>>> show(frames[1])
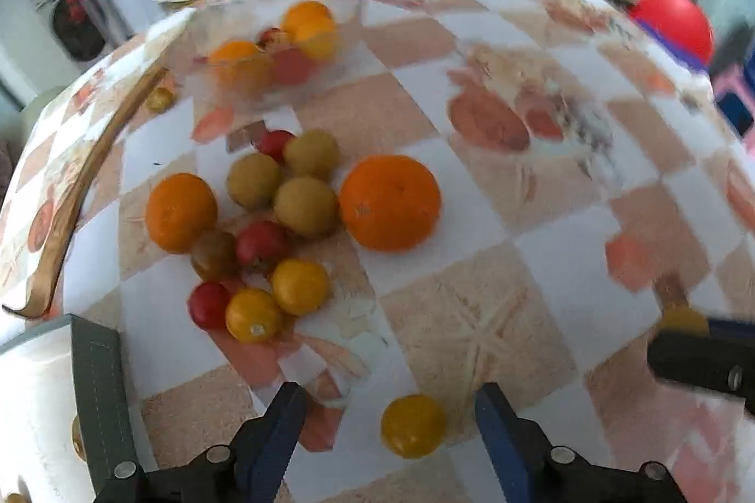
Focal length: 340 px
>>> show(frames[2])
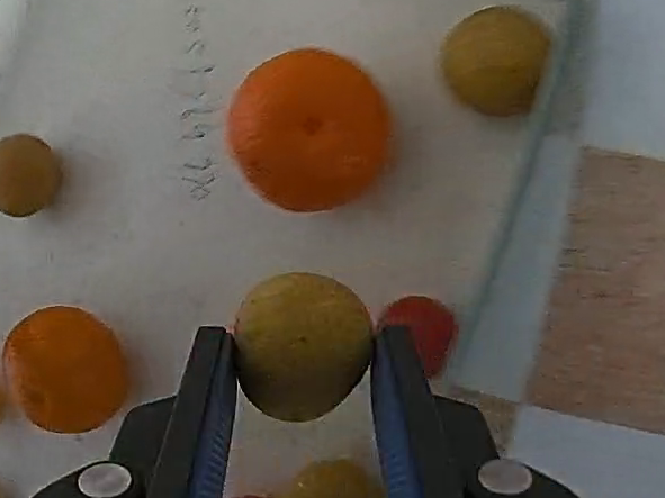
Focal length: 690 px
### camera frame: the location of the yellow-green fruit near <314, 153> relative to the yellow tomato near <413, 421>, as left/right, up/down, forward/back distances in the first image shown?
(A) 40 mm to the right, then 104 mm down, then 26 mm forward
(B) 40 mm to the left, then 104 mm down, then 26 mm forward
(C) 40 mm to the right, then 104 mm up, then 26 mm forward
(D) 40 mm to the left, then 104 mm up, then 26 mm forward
D

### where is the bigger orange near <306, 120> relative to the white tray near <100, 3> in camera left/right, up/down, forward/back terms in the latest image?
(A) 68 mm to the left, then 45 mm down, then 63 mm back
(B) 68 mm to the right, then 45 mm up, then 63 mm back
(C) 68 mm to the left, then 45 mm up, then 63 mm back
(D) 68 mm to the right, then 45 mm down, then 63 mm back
D

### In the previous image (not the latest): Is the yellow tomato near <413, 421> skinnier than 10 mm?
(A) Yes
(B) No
B

